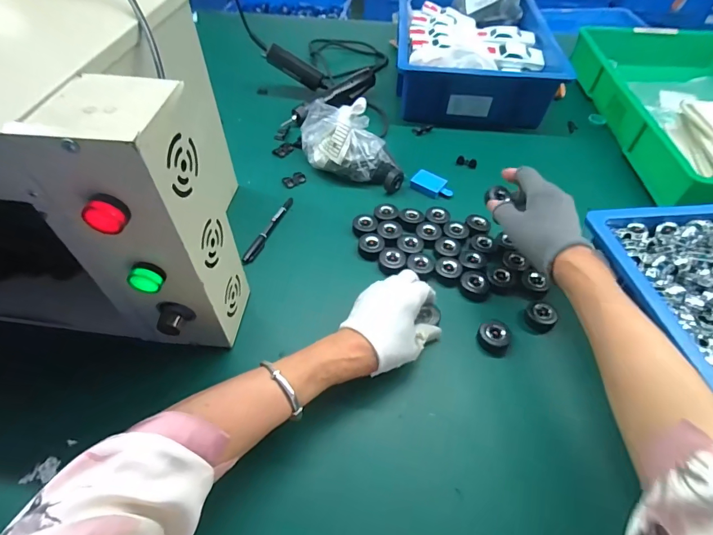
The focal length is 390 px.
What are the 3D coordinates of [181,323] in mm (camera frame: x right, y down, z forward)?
(-182, 58, 402)

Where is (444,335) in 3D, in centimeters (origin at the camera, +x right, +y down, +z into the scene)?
(10.8, 8.4, 47.4)

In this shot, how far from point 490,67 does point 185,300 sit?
64.6cm

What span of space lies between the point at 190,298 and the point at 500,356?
0.351 meters

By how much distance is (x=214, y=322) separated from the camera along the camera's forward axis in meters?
0.413

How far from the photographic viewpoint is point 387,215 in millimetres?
584

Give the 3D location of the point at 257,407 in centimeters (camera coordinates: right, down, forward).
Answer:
(-8.6, 12.1, 33.6)

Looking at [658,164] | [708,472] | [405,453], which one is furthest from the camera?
[658,164]

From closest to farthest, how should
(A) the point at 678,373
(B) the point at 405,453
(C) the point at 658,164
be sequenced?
(A) the point at 678,373 < (B) the point at 405,453 < (C) the point at 658,164

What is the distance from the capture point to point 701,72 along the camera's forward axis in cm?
86.5

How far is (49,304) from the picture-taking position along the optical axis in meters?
0.449

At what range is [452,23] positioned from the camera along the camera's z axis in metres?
0.822

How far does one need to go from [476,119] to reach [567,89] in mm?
242

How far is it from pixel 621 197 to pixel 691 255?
0.672 ft

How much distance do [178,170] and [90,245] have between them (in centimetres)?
10.6

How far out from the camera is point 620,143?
0.710 m

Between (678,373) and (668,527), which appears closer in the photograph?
(668,527)

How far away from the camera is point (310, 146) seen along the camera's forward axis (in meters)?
0.649

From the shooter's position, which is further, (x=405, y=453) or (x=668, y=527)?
(x=405, y=453)

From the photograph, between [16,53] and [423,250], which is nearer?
[423,250]

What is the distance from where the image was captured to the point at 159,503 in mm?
275

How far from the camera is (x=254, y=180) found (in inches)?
25.41

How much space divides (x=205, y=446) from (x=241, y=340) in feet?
0.557
